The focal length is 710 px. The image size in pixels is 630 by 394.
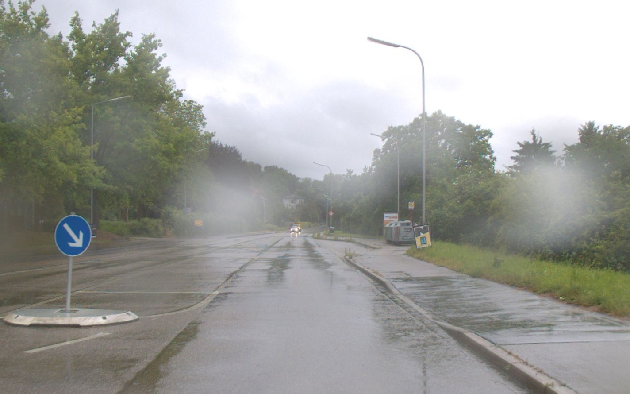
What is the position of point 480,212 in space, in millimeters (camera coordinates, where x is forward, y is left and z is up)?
(44911, -10404, -909)

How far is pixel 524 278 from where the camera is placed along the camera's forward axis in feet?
48.5

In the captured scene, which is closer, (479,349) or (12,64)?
(479,349)

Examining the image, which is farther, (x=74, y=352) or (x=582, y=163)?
(x=582, y=163)

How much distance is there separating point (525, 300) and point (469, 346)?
4120mm

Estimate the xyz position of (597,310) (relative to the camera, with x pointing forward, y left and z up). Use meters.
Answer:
(10.99, -4.34, -1.67)

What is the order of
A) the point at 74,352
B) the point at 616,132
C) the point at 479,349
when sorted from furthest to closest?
the point at 616,132
the point at 479,349
the point at 74,352

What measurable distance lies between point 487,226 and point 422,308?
34.1 m

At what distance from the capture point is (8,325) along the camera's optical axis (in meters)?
10.1

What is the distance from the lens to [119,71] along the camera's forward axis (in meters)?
52.3

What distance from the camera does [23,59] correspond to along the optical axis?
2984cm

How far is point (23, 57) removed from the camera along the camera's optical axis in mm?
29798

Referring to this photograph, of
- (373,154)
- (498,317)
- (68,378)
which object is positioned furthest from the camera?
(373,154)

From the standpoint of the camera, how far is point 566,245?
28.8 m

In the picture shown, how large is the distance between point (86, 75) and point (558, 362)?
4793 centimetres

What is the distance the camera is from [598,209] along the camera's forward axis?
2829cm

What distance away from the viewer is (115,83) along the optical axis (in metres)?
50.5

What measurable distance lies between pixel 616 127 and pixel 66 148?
49.7 m

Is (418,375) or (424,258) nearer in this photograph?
(418,375)

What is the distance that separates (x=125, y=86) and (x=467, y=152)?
34.3 meters

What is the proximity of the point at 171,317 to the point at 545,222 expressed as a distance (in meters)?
22.7

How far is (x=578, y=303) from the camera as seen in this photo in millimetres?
11489

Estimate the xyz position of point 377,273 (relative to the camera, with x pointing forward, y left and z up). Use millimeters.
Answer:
(19421, -1697, -1983)
